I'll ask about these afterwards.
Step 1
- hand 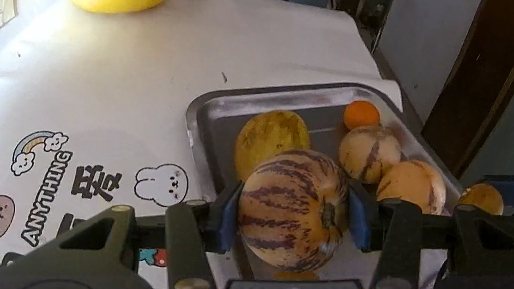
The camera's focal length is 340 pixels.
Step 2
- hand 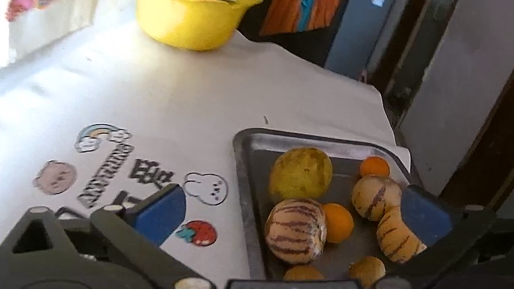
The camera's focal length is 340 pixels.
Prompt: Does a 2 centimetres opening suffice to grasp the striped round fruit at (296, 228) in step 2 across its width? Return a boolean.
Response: false

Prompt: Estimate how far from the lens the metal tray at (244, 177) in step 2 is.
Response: 29.9 centimetres

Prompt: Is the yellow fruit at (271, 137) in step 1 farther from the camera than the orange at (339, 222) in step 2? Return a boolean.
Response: false

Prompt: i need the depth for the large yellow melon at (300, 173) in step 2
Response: 28.0 centimetres

